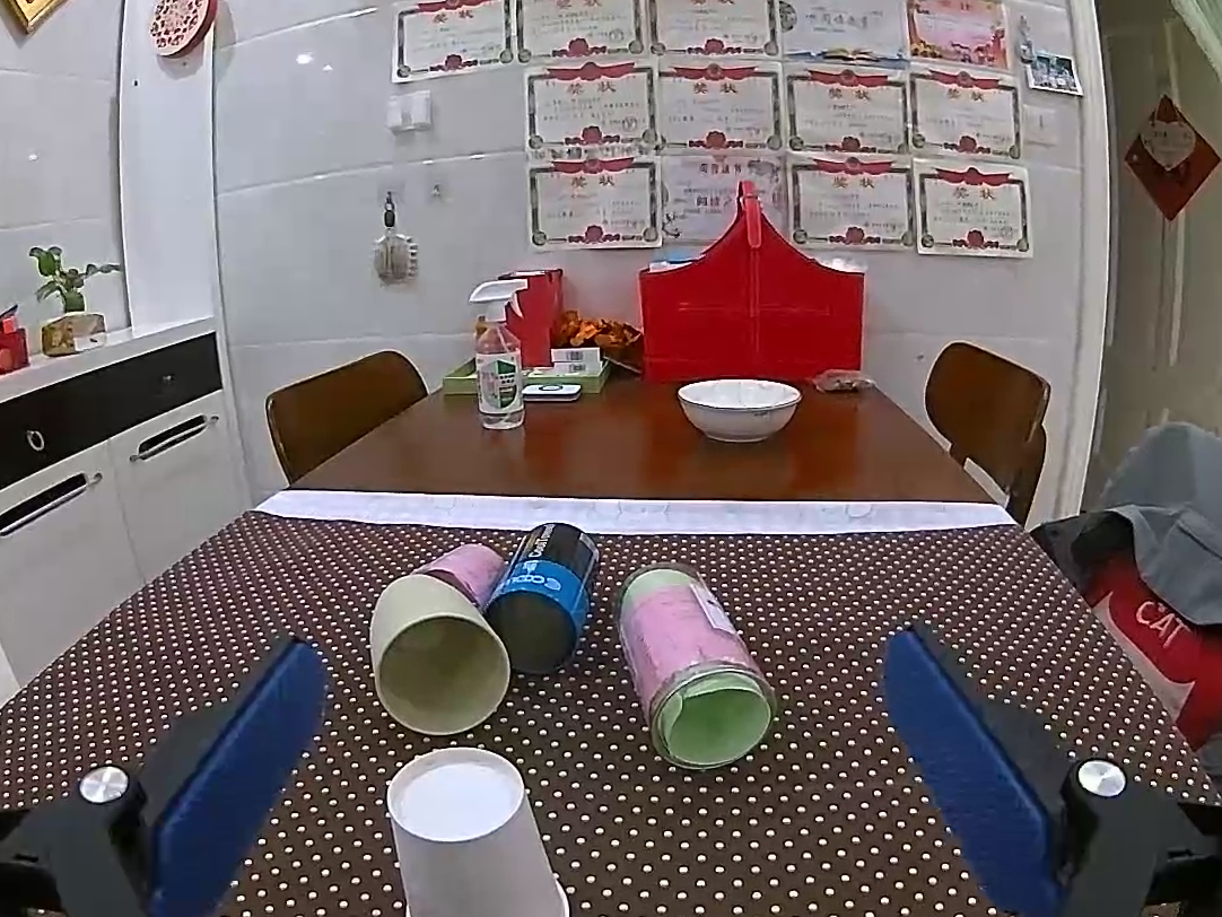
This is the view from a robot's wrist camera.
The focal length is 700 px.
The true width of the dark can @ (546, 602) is 6.3 centimetres.
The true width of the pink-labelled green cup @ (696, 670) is 6.5 centimetres.
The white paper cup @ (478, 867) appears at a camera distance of 21.3 centimetres.
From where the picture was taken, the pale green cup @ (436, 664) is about 41.6 centimetres away.
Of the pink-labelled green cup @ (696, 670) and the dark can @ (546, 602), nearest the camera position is the pink-labelled green cup.
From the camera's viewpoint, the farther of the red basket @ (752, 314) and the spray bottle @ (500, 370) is the red basket.
